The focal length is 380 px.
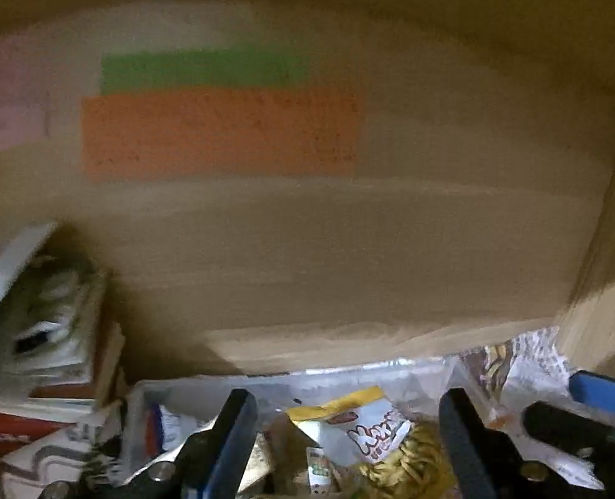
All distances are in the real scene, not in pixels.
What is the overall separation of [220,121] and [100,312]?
0.531 feet

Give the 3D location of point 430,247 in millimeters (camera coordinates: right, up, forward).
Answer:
(110, 3, 334)

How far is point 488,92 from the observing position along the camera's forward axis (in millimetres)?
278

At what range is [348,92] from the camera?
0.857 ft

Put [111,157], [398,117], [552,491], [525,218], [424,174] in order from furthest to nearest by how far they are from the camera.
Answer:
[525,218] → [424,174] → [398,117] → [111,157] → [552,491]

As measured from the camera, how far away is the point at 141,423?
0.222 metres

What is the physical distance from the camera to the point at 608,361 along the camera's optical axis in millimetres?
337

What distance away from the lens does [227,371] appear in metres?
0.342

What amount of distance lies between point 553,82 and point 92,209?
406 mm

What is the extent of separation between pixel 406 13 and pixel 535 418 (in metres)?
0.265

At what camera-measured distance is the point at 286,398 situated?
0.338 m

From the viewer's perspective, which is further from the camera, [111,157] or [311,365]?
[311,365]

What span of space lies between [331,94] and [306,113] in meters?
0.022

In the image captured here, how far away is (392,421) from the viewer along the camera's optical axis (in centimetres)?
18.2

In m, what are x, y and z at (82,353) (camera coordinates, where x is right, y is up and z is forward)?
(-0.133, -0.055, 0.189)

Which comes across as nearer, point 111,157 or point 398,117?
point 111,157

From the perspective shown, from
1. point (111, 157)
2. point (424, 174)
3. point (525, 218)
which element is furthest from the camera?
point (525, 218)

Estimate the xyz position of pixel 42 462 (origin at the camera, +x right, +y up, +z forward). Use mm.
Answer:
(-173, -124, 170)

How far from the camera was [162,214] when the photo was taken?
0.270 m

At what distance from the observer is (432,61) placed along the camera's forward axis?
0.260 metres

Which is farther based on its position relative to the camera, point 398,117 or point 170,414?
point 398,117

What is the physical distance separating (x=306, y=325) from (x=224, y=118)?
191 millimetres

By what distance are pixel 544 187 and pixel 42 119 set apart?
0.444 meters
